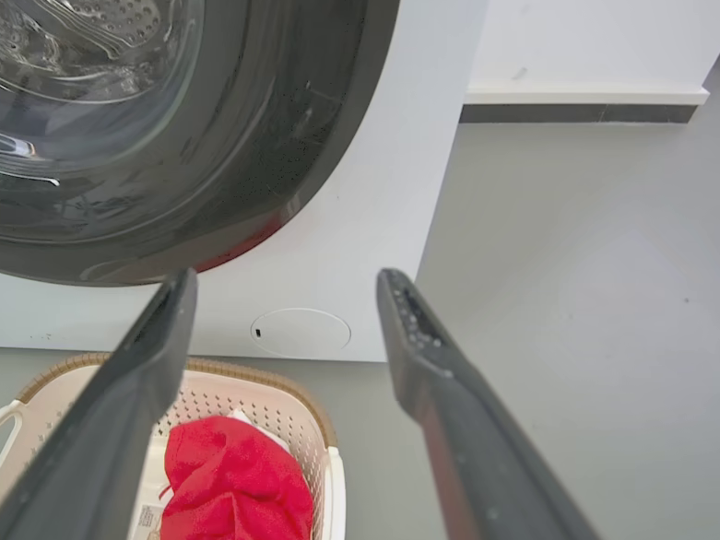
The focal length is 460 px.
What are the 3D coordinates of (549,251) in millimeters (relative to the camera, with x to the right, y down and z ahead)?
(303, -32, 803)

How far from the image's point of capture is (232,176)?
12.07 inches

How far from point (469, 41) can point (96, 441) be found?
29.9cm

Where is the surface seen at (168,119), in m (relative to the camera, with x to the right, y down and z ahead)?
(-0.136, -0.108, 0.303)

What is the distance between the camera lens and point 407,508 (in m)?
0.504

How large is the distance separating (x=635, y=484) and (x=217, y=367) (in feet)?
1.526

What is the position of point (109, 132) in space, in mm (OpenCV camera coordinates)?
(-194, -108, 322)

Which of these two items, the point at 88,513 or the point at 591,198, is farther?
the point at 591,198

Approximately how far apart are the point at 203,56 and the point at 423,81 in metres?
0.143

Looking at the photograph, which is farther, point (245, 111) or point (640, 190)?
point (640, 190)

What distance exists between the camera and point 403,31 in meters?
0.281

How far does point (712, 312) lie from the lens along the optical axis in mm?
722

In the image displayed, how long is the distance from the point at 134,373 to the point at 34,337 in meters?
0.607

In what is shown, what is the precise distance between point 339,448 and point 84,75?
458 mm

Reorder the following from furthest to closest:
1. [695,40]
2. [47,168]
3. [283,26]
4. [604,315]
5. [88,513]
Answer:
1. [695,40]
2. [604,315]
3. [47,168]
4. [283,26]
5. [88,513]

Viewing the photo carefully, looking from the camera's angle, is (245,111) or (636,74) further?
(636,74)

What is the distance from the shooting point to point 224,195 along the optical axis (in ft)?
1.044

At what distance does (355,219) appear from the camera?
0.401 meters

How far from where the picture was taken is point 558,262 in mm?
786

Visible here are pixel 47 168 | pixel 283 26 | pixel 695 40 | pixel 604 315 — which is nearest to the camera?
pixel 283 26

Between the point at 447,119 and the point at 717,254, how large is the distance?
0.693 m

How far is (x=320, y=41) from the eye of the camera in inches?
9.24

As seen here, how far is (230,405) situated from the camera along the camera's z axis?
0.461 metres
